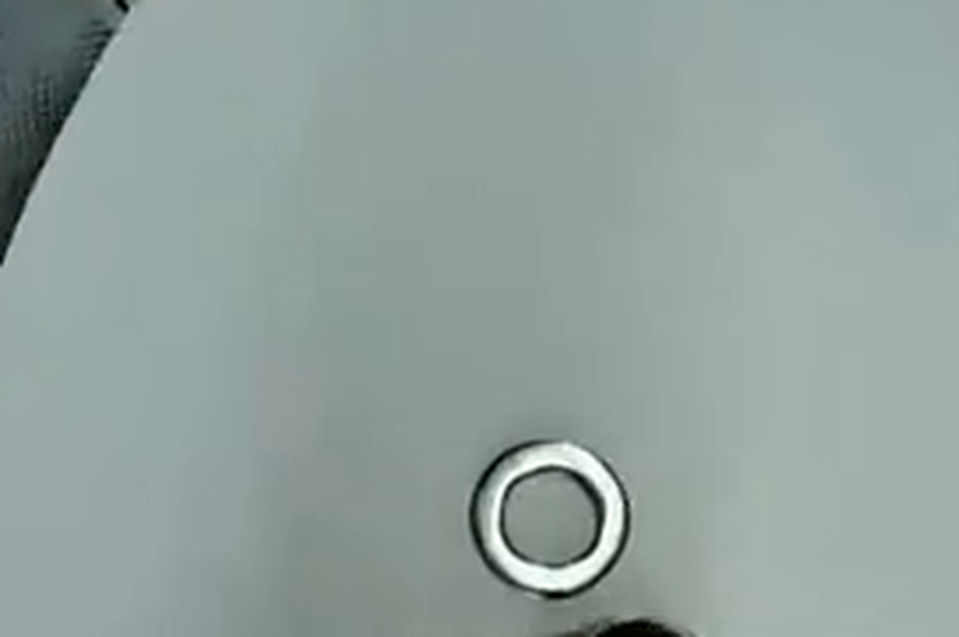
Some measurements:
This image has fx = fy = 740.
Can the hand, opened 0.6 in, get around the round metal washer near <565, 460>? nope
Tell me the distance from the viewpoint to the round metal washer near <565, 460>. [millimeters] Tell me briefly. The camera sees the round metal washer near <565, 460> at a depth of 171 mm.
